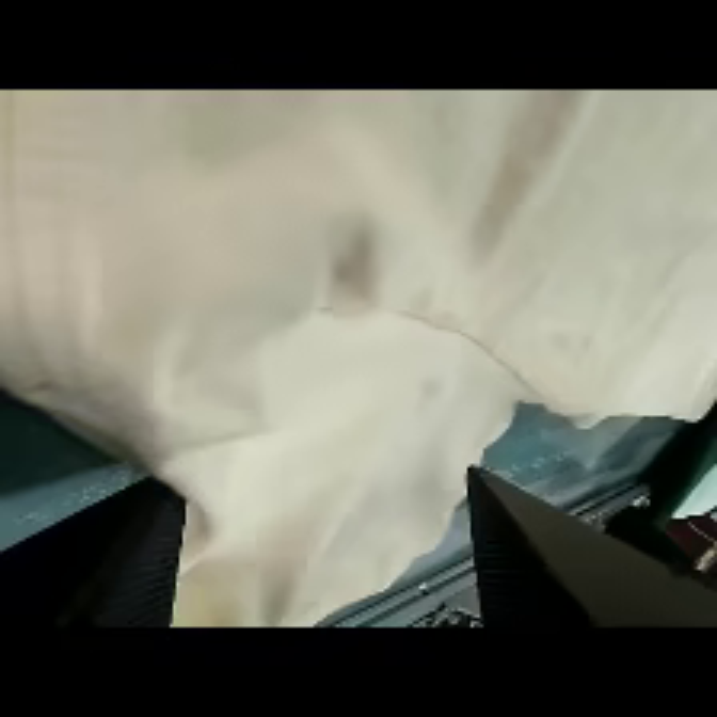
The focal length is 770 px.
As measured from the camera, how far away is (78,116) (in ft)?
0.331
